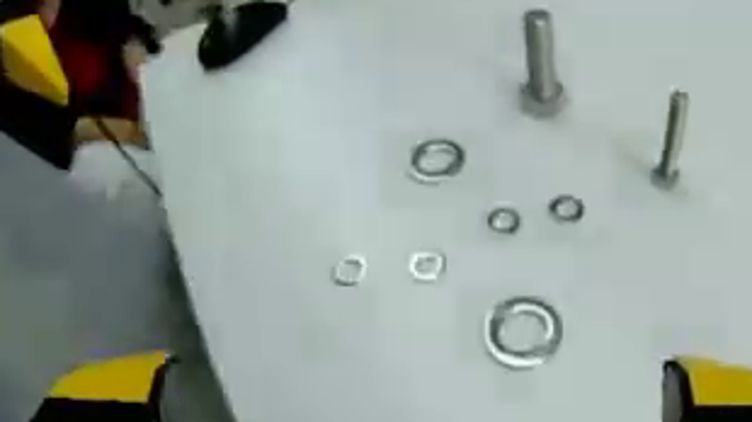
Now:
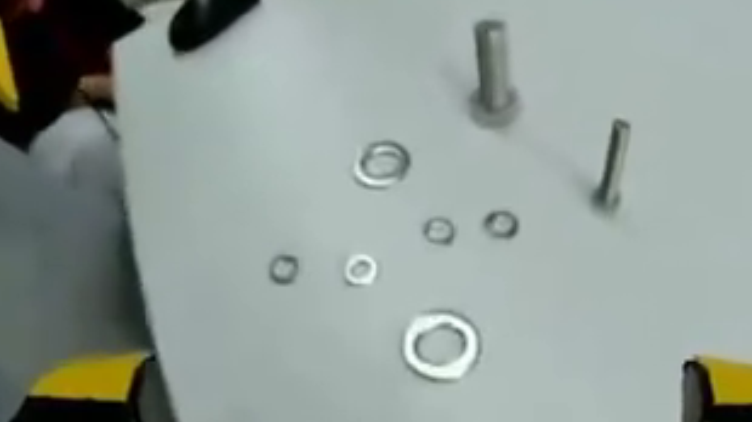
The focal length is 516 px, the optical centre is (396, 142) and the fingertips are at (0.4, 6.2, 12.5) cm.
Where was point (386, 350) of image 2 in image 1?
[464, 341]
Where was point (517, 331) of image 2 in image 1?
[598, 312]
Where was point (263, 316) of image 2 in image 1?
[327, 317]
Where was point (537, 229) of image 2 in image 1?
[602, 211]
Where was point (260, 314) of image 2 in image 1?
[325, 315]
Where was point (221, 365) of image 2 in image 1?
[289, 366]
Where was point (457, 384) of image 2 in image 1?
[541, 370]
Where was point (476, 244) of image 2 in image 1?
[542, 230]
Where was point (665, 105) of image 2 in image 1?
[706, 85]
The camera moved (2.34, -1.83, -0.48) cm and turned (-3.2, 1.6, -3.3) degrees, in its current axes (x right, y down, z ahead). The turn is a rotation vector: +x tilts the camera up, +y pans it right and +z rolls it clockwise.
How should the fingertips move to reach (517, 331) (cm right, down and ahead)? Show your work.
Match in image 1: (598, 312)
Lens distortion: too large to triangulate
Estimated depth ≈ 22.2 cm
Right of the camera ≈ 5.6 cm
Down from the camera ≈ 8.7 cm
From the fingertips = (right, down, depth) − fingertips = (5.6, 8.7, 22.2) − (0.4, 6.2, 12.5) = (5.2, 2.5, 9.7) cm
If I closed now, would that point be between the fingertips? no
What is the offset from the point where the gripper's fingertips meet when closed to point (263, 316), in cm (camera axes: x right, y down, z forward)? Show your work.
Match in image 1: (327, 317)
Lens distortion: too large to triangulate
Estimated depth ≈ 25.0 cm
Right of the camera ≈ -6.9 cm
Down from the camera ≈ 9.0 cm
From the fingertips = (right, down, depth) − fingertips = (-6.9, 9.0, 25.0) − (0.4, 6.2, 12.5) = (-7.3, 2.8, 12.5) cm
If I closed now, would that point be between the fingertips? no
